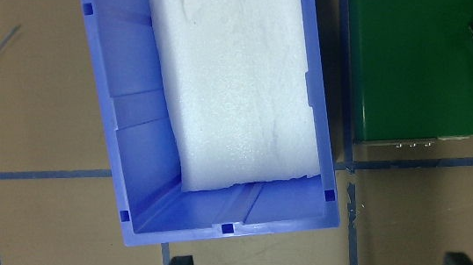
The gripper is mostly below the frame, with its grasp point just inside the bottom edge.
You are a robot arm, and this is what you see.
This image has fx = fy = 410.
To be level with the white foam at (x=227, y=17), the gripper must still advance thirty-one centimetres.
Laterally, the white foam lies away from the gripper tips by eight centimetres to the left.
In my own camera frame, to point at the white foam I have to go up.
